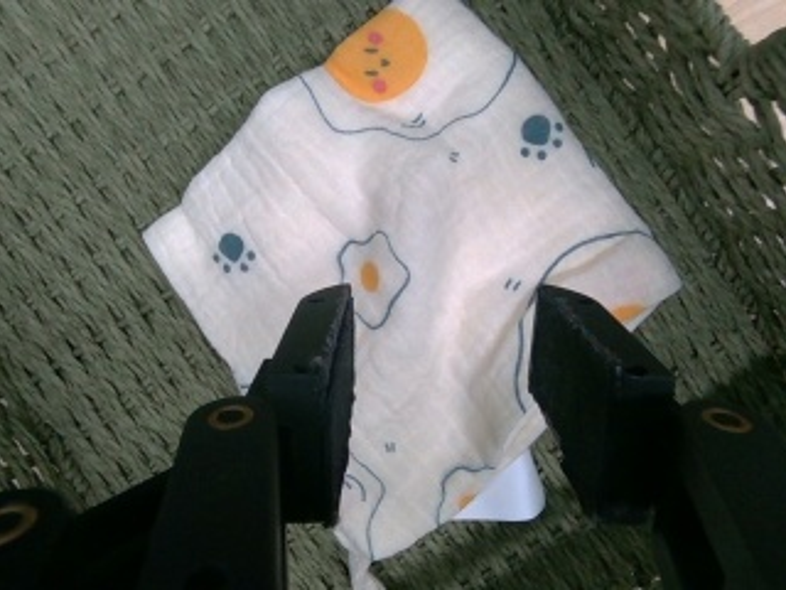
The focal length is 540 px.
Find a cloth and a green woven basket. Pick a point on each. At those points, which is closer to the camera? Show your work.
Cloth: at (404, 180), depth ~ 17.5 cm
Green woven basket: at (60, 104), depth ~ 20.4 cm
Depths: 17.5 < 20.4
Closer: cloth
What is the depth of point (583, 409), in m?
0.081
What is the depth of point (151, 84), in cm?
20.2
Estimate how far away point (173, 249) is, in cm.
19.3
